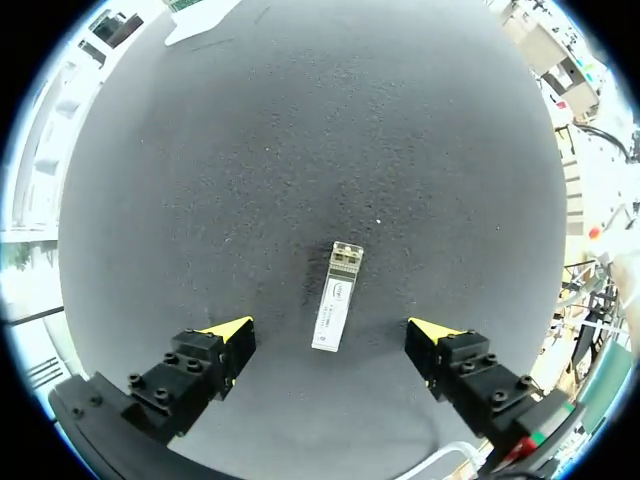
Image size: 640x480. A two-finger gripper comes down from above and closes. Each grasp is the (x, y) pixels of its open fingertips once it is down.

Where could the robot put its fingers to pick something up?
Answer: [[299, 285], [370, 311]]

